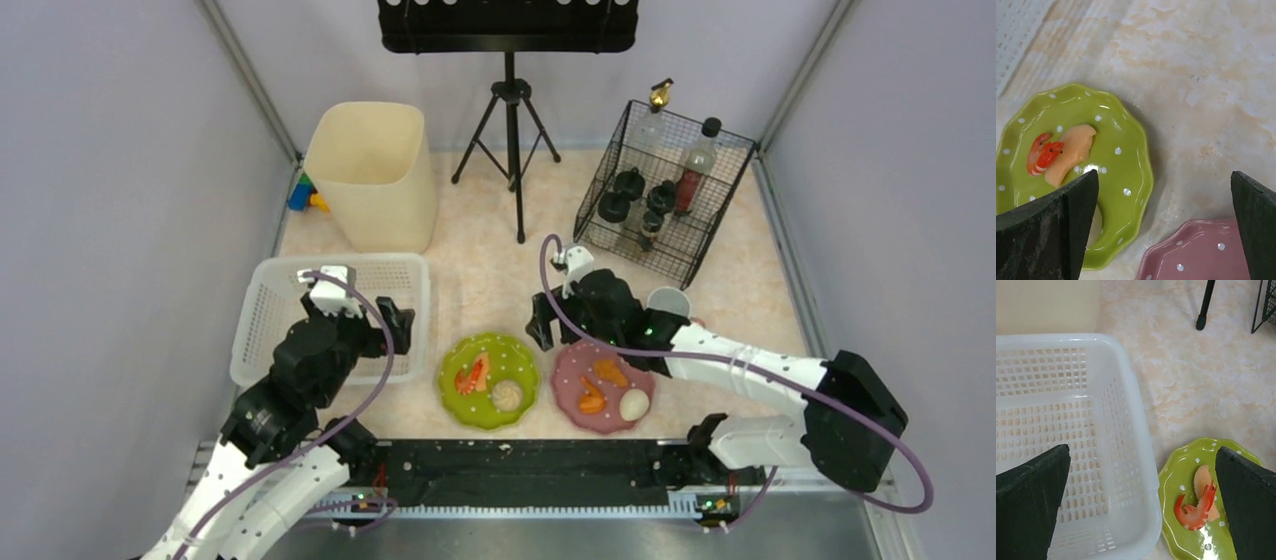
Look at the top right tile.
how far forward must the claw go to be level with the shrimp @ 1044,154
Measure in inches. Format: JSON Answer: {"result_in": 3}
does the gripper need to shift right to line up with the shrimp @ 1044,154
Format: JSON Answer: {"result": false}
